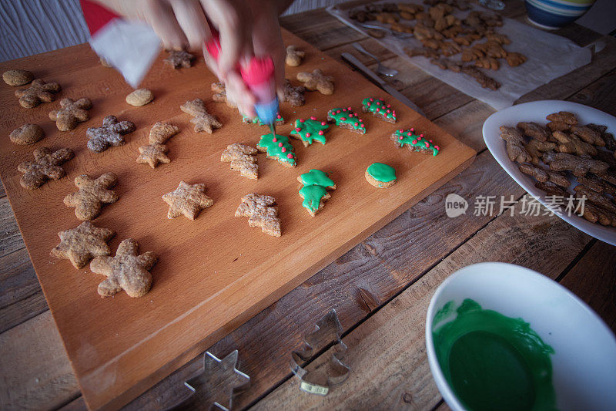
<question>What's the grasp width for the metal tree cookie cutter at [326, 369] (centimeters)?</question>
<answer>About 4.7 cm</answer>
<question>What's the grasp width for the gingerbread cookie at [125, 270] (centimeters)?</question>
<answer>About 5.5 cm</answer>
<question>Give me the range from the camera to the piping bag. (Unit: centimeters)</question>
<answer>About 38.3 cm</answer>
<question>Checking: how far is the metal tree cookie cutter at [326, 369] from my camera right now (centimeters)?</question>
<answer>About 32.9 cm</answer>
